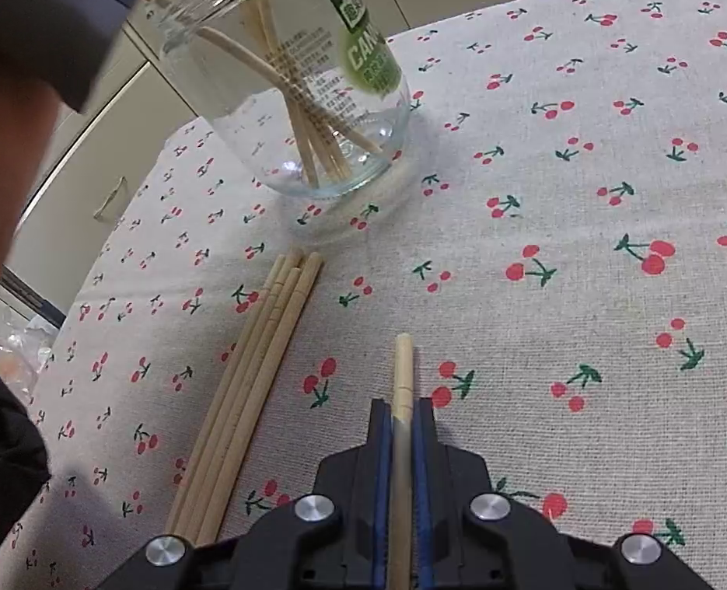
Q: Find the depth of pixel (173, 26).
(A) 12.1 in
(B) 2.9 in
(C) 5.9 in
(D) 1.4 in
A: C
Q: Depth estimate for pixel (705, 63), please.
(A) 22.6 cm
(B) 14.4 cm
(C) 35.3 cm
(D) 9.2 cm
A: B
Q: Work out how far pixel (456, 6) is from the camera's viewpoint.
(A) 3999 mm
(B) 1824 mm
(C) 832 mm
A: C
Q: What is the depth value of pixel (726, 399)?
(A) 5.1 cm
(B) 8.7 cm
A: B
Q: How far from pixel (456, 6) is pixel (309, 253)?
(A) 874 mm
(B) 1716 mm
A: A
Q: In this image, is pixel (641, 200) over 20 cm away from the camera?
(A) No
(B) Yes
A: A
